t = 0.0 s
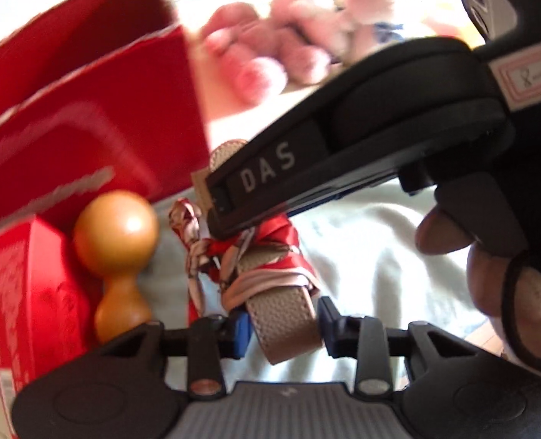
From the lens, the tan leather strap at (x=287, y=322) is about 11.7 cm away.
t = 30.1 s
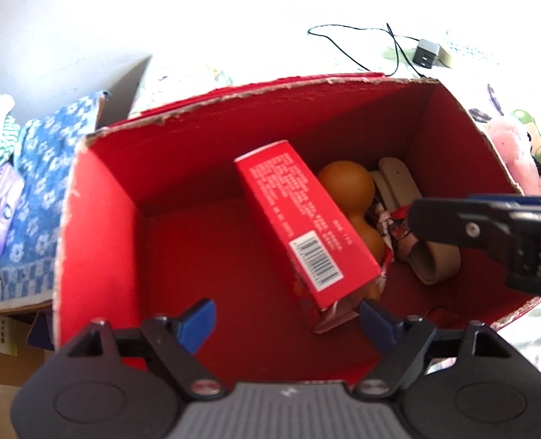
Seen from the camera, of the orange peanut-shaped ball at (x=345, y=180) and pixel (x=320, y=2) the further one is pixel (x=320, y=2).
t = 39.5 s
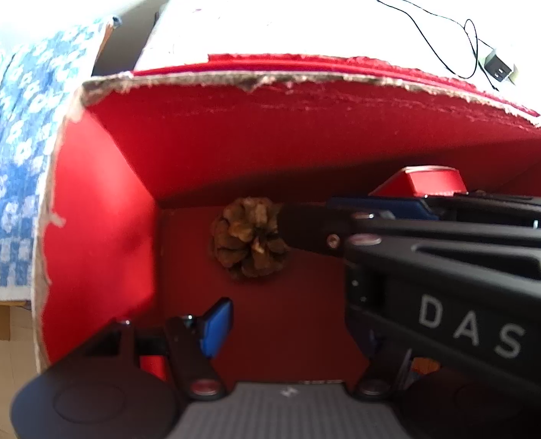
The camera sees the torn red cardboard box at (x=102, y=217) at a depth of 10.9 cm.
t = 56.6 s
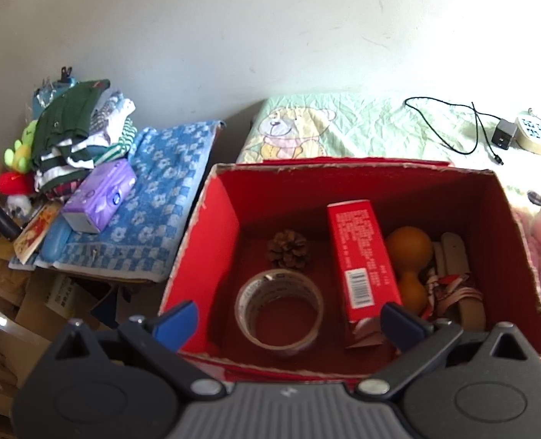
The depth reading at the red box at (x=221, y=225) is 31.9 cm.
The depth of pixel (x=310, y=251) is 35.1 cm.
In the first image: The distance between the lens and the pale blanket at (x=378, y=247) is 24.9 cm.
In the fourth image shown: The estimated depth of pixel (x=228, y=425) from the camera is 4.5 cm.
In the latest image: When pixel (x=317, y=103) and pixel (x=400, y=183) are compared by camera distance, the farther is pixel (x=317, y=103).
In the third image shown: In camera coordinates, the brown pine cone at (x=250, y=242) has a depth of 17.0 cm.
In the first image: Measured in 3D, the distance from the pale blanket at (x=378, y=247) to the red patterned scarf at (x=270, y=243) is 15.3 cm.
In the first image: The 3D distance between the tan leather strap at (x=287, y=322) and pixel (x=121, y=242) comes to 13.7 cm.
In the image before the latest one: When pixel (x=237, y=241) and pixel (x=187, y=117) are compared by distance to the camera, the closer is pixel (x=187, y=117).
